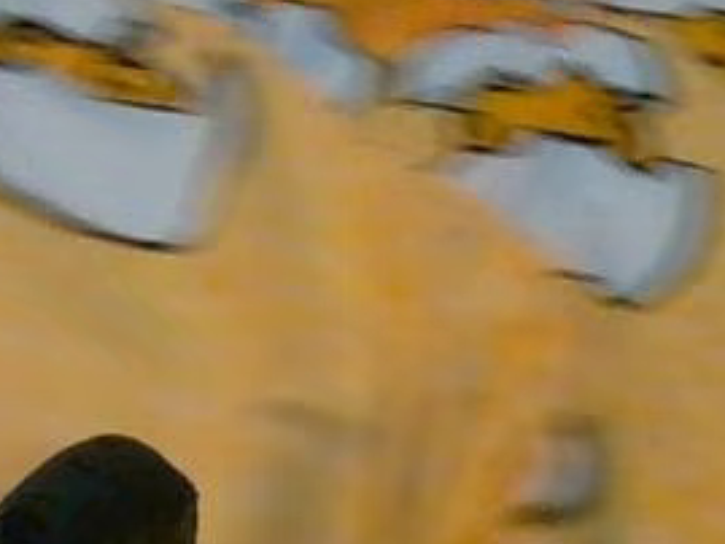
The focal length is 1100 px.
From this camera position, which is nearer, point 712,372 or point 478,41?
point 712,372

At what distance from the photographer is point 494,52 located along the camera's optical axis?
591mm

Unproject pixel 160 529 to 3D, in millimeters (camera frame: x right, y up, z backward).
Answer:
(-17, -22, -93)

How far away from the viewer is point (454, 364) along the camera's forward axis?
0.332 m

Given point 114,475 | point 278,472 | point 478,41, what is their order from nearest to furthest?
point 114,475 → point 278,472 → point 478,41

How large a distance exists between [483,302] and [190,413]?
4.19 inches

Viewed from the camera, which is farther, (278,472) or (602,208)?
(602,208)

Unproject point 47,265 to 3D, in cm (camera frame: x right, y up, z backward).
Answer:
(-10.0, 0.1, -36.5)

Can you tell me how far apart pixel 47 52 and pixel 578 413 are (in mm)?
294

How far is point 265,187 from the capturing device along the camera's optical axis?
1.362 feet

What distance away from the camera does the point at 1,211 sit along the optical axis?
15.22 inches

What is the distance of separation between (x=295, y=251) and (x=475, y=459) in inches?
4.37

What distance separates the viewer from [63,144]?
0.420 m

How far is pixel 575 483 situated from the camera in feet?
0.961

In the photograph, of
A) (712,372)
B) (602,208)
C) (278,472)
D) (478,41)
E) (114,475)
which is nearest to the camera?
(114,475)

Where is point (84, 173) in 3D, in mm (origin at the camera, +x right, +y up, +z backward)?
(-98, 33, -408)

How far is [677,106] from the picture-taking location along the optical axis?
54.9 centimetres

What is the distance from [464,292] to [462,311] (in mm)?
12

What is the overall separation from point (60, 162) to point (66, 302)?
0.268ft

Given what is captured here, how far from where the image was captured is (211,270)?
0.369m

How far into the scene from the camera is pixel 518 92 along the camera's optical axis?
55.1 cm

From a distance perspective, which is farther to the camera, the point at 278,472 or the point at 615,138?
the point at 615,138

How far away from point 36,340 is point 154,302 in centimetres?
3.8
